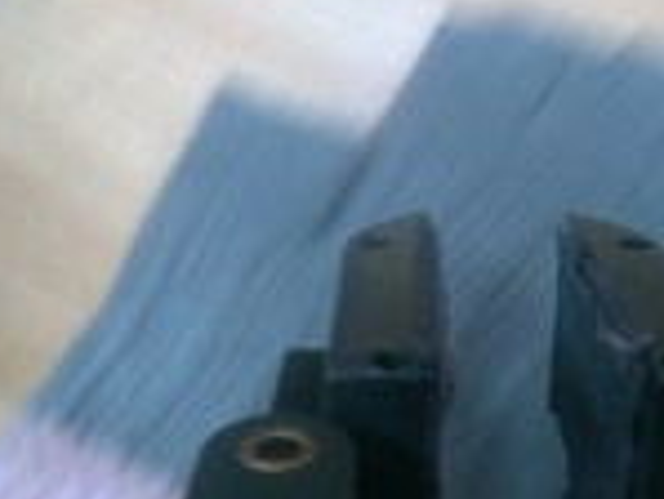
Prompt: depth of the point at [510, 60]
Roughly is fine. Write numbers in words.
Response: Seventeen centimetres

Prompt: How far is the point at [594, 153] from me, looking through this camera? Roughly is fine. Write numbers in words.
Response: Fifteen centimetres

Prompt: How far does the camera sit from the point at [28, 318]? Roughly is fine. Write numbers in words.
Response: Eighteen centimetres

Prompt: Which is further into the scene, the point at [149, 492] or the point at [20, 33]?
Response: The point at [20, 33]

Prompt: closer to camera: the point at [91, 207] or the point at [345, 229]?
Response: The point at [345, 229]

